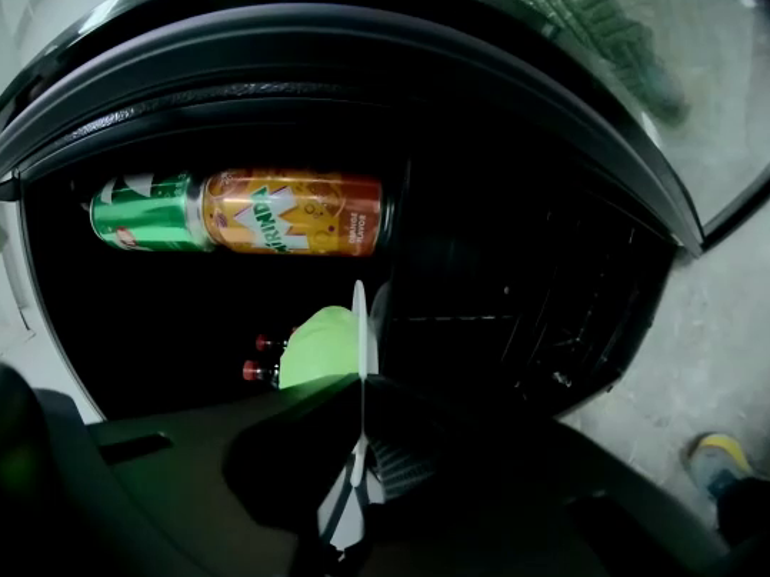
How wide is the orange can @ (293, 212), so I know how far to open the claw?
46mm

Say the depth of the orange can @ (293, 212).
105mm

